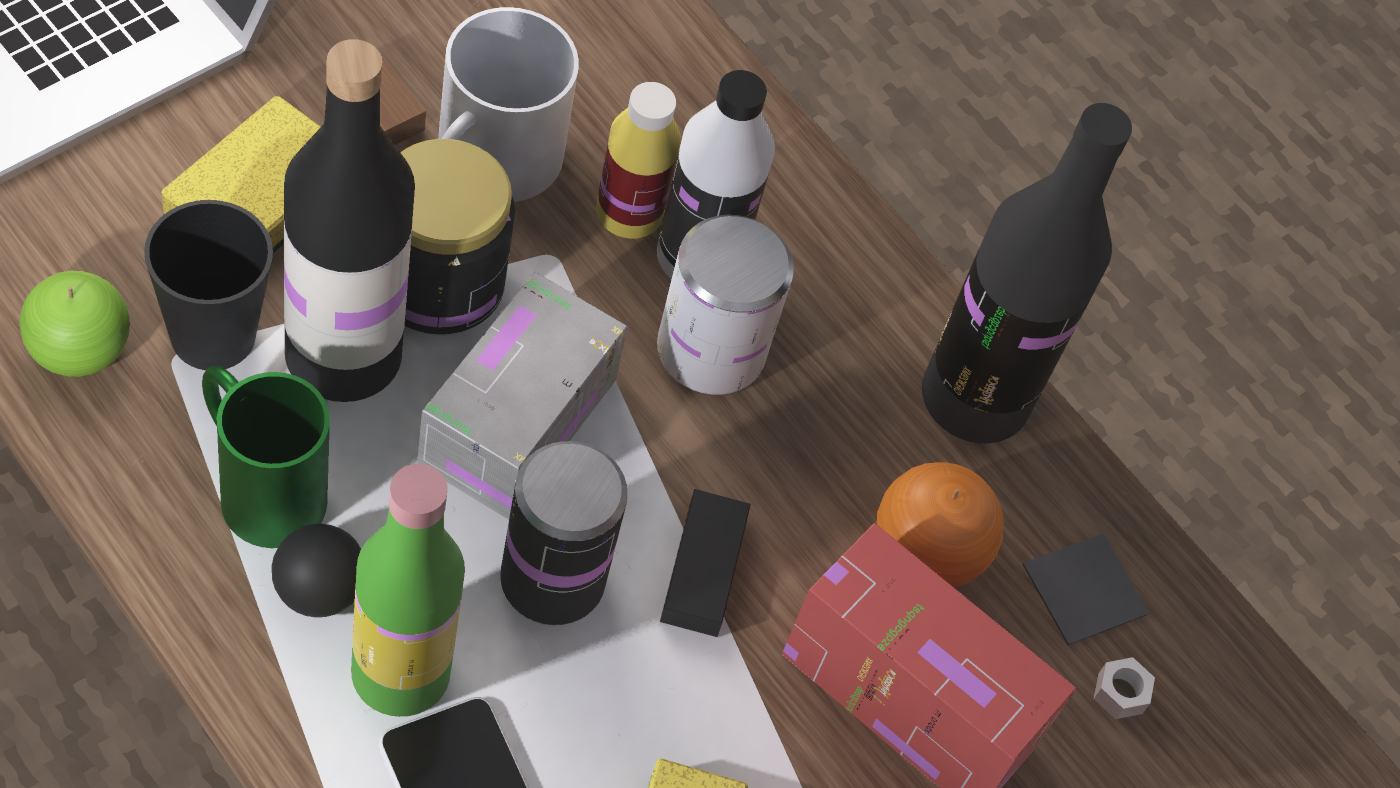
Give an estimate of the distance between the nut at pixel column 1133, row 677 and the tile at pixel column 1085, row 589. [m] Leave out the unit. 0.07
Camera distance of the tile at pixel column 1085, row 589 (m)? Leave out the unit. 1.54
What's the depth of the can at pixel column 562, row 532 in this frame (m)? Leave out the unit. 1.37
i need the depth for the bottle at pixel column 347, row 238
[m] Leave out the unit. 1.37
